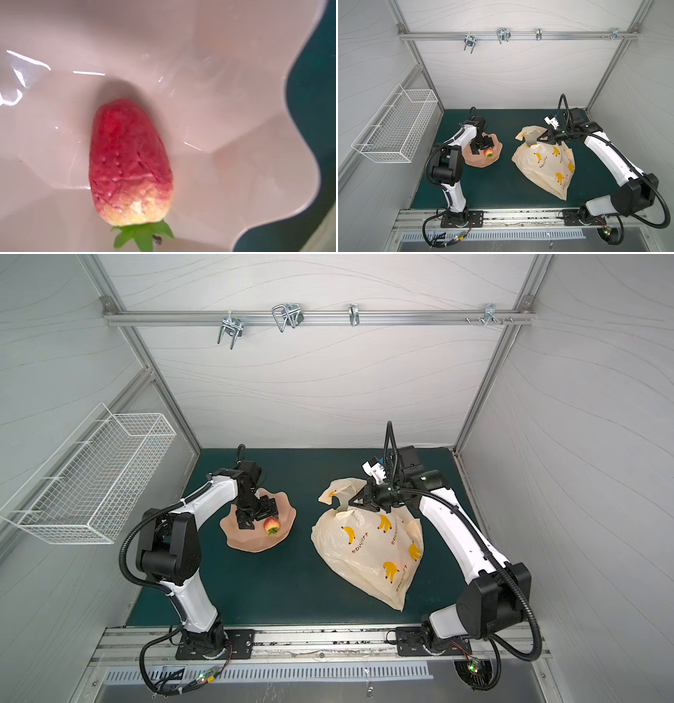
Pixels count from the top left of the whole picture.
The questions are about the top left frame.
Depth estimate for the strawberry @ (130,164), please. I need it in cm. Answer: That's 12.7 cm.
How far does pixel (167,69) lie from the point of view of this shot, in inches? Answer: The camera is 5.9 in from pixel (167,69).
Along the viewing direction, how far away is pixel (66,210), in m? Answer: Estimated at 0.161 m.
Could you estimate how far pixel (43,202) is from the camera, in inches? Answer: Roughly 6.1 in from the viewpoint.
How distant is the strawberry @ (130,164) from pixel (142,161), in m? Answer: About 0.007 m, straight-line.
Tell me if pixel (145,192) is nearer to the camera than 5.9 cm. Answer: no
